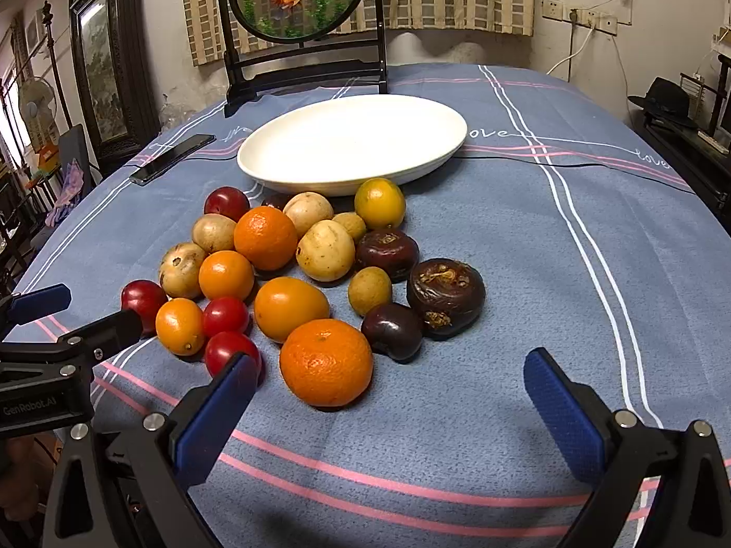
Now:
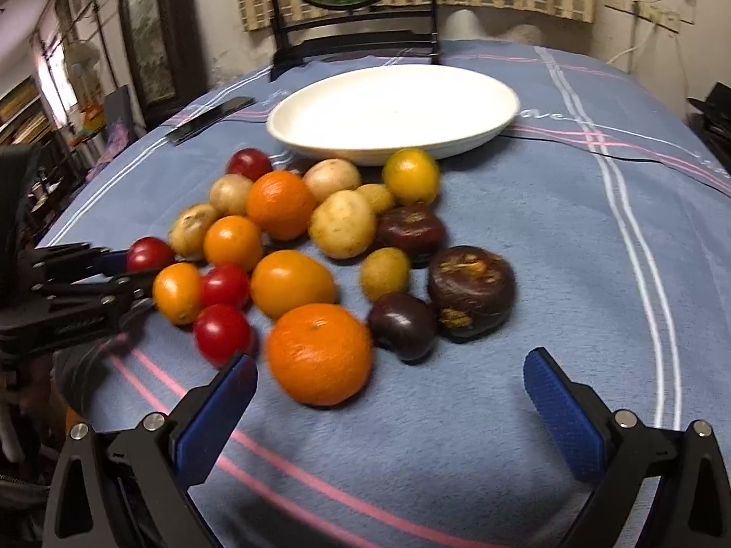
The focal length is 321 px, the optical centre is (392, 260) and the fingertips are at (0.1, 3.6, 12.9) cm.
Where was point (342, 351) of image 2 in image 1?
[350, 354]
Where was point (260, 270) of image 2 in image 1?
[260, 297]
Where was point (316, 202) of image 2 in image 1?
[298, 233]
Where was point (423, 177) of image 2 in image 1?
[392, 202]
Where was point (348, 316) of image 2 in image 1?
[349, 326]
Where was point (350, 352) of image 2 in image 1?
[357, 355]
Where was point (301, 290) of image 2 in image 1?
[302, 310]
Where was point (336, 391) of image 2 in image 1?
[348, 390]
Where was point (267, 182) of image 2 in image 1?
[253, 217]
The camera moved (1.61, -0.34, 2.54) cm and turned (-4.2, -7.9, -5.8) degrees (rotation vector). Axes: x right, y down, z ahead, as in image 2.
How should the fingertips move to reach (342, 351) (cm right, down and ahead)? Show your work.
Match in image 1: (350, 354)
Lens distortion: small
Corrected for the turn = (350, 354) rotated by (4.2, 7.9, 5.8) degrees = (387, 326)
Shift in x = 387 − 342 = 45 px
Pixels from centre = 387 − 392 = -5 px
Depth = (focal length × move right − pixels from centre × move ahead) / shift = (321 × 1.61 − (-5) × 2.54) / 45 = (516.81 − (-12.7)) / 45 = 529.51 / 45 = 11.8 cm
Right of the camera ≈ -1.9 cm
Down from the camera ≈ 3.5 cm
From the fingertips = (right, down, depth) − fingertips = (-1.9, 3.5, 11.8) − (0.1, 3.6, 12.9) = (-2.0, -0.1, -1.1) cm
Between the fingers? maybe
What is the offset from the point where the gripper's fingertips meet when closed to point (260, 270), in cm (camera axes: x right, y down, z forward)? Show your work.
Match in image 1: (260, 297)
Lens distortion: small
Corrected for the turn = (260, 297) rotated by (4.2, 7.9, 5.8) degrees = (308, 262)
Shift in x = 308 − 260 = 48 px
Pixels from centre = 308 − 392 = -84 px
Depth = (focal length × move right − pixels from centre × move ahead) / shift = (321 × 1.61 − (-84) × 2.54) / 48 = (516.81 − (-213.36)) / 48 = 730.17 / 48 = 15.2 cm
Right of the camera ≈ -6.6 cm
Down from the camera ≈ 0.5 cm
From the fingertips = (right, down, depth) − fingertips = (-6.6, 0.5, 15.2) − (0.1, 3.6, 12.9) = (-6.7, -3.1, 2.3) cm
Between the fingers? no
